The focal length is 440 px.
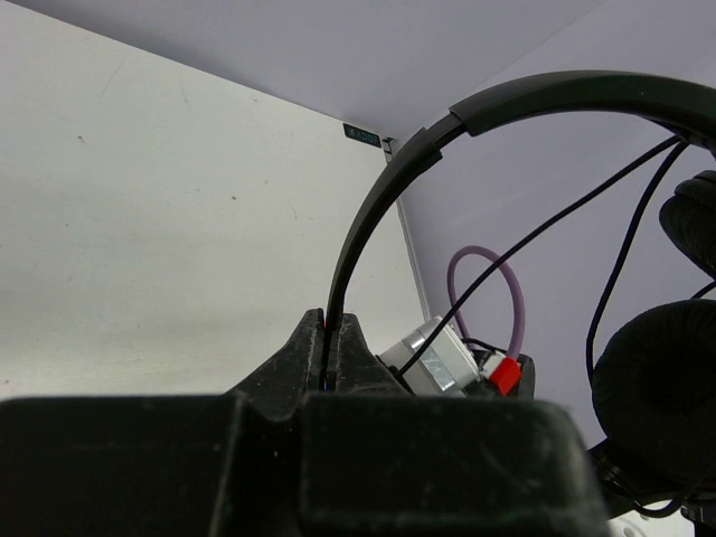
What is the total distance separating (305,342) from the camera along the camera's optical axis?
11.3cm

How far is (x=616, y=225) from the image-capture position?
2.295 feet

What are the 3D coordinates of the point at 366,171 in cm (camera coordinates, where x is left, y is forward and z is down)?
(-3.4, 89.9, -20.7)

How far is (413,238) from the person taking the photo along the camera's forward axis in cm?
98.2

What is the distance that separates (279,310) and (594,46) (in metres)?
0.677

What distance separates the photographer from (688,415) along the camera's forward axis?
0.479 ft

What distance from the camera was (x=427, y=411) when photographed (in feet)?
0.112

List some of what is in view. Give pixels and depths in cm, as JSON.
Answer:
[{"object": "thin headband", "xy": [369, 214], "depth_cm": 11.2}]

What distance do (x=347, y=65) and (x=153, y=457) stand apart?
81.2cm

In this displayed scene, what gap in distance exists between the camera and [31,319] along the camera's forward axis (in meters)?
0.444

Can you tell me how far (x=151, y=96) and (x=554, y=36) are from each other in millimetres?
686

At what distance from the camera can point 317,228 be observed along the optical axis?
0.755 meters

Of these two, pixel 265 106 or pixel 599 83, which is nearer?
pixel 599 83

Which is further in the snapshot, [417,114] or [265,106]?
[417,114]

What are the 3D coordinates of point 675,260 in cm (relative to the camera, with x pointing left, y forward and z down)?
(-48.1, 64.2, -1.9)

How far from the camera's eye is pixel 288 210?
72.3 centimetres

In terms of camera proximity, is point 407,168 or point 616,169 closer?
point 407,168

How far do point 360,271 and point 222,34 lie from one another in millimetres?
434
